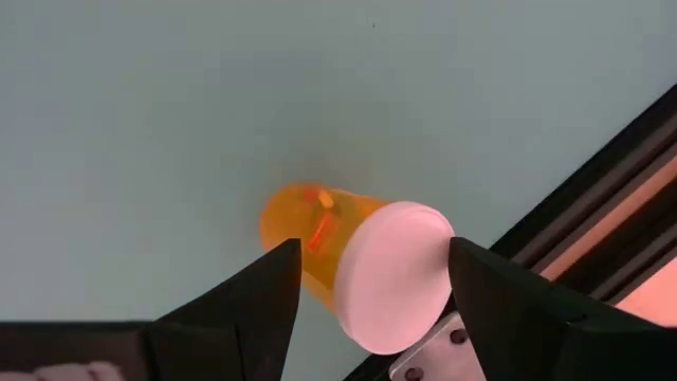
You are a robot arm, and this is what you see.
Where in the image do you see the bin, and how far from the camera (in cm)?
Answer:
I don't see the bin anywhere in the frame.
At which pixel can you see an amber bottle, and how far away, in cm?
Answer:
<354, 259>, 9.4 cm
How far into the scene is the point at <200, 211>, counting from the camera? Answer in cm.
Answer:
14.7 cm.
